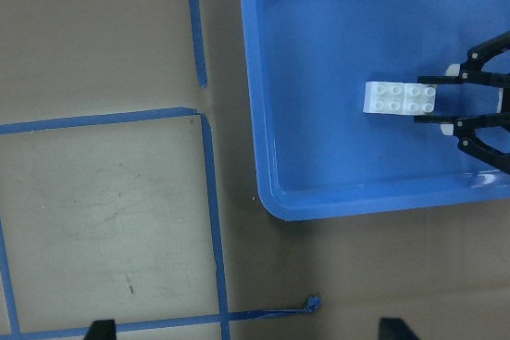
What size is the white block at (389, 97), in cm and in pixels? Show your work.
Real span ≈ 7.0 cm
Endpoints: (364, 96), (434, 100)
Apparent span = √((434 − 364)² + (100 − 96)²) = 70 px
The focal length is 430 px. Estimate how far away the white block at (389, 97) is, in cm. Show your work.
Distance from the camera = focal length × real span / apparent span = 430 × 7.0 / 70 = 43.0 cm
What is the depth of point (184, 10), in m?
0.45
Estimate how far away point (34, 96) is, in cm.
45.7
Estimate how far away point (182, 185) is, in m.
0.47
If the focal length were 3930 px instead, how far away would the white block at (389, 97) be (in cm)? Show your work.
Distance from the camera = focal length × real span / apparent span = 3930 × 7.0 / 70 = 393.0 cm
